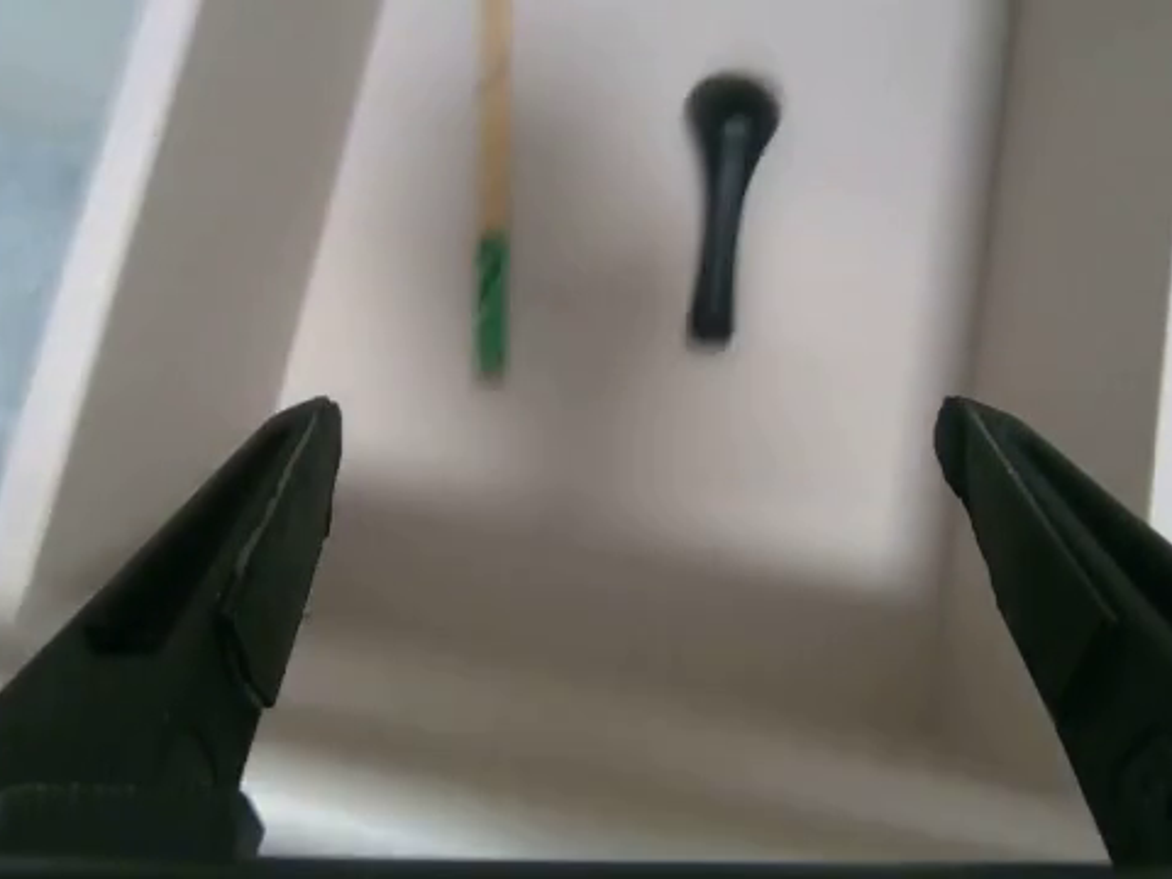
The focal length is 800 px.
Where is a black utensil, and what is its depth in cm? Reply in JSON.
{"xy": [731, 106], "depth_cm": 39.8}
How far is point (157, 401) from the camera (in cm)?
29.9
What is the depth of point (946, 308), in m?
0.40
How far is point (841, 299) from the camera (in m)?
0.40
